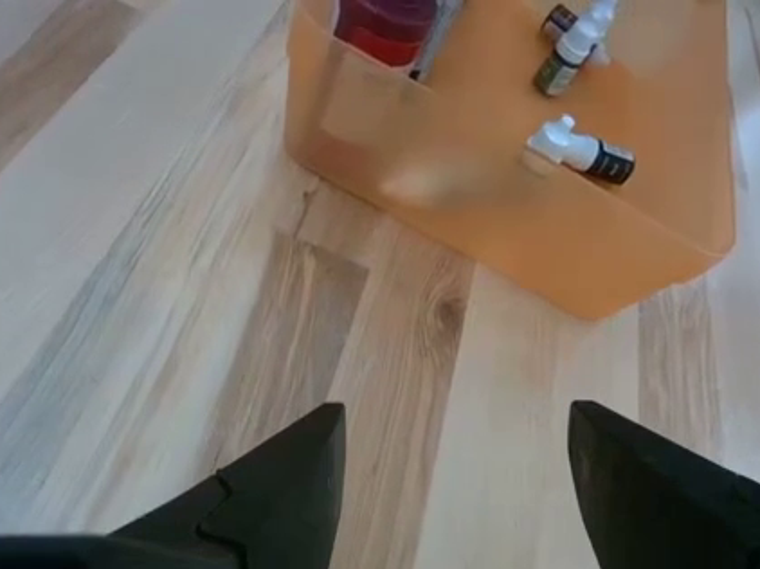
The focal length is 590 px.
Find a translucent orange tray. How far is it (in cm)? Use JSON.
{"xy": [411, 143], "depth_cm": 21.5}
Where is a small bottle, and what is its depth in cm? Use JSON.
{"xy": [555, 74], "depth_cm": 33.9}
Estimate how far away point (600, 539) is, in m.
0.091
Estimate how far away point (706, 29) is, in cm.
33.6
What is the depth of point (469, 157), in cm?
21.2
